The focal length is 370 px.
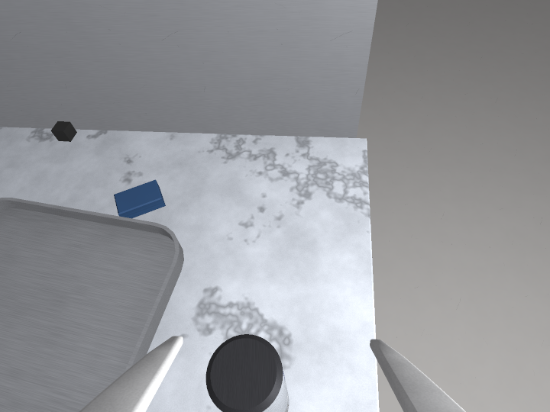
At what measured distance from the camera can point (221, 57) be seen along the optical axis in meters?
0.712

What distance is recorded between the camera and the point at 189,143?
22.69 inches

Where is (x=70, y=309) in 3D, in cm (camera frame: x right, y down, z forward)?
(-23.5, 11.9, 42.3)

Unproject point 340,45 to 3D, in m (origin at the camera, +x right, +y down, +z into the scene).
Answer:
(0.118, -0.291, 0.665)

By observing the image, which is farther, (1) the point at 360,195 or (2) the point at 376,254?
(2) the point at 376,254

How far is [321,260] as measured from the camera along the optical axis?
0.442 m

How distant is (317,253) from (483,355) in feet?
2.863

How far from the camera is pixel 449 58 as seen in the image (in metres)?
1.862

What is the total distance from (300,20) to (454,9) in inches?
77.96

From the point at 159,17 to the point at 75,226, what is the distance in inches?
16.07

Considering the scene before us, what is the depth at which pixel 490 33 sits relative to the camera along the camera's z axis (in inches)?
77.42

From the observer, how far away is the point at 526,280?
1.155 metres

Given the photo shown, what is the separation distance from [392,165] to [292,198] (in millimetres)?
1075

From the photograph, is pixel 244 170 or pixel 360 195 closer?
pixel 360 195

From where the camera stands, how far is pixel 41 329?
411mm

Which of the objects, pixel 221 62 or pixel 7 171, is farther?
pixel 221 62

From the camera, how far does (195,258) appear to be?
0.455 m

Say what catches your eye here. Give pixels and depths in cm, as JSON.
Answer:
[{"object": "can", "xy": [247, 376], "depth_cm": 24.7}, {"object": "tray", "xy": [76, 300], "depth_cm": 42.9}, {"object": "block", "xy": [139, 200], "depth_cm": 49.1}]
